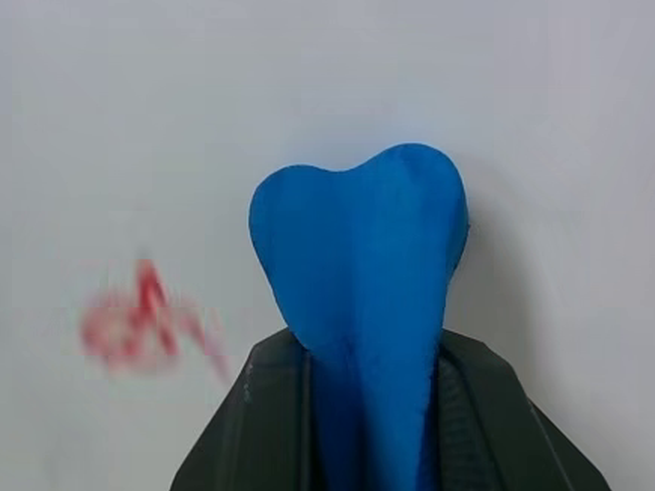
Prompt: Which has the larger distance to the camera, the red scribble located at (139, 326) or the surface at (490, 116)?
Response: the red scribble located at (139, 326)

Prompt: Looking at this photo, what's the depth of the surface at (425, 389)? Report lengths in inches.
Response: 3.3 in

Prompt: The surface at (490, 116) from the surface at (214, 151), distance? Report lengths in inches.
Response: 2.0 in

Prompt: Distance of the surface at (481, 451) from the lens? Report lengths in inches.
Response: 2.6 in

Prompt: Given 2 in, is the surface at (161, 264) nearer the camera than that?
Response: no

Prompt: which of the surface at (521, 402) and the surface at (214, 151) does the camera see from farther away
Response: the surface at (214, 151)

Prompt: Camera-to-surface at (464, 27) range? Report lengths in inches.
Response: 3.9 in

